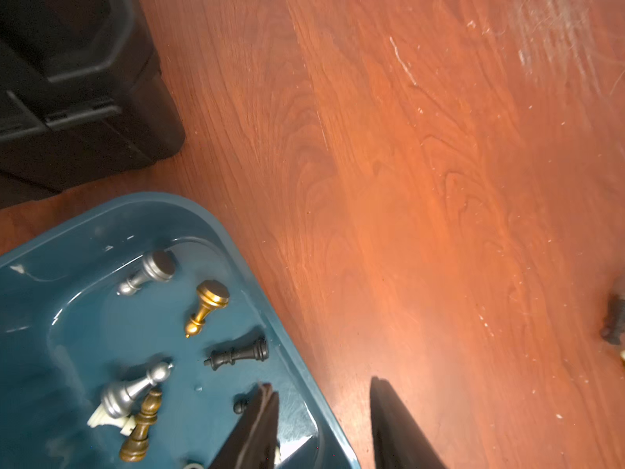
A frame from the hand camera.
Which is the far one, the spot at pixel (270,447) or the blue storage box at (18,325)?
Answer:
The blue storage box at (18,325) is more distant.
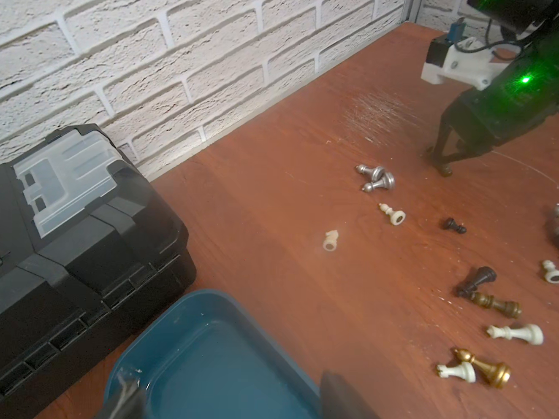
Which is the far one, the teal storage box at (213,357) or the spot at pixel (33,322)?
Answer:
The teal storage box at (213,357) is more distant.
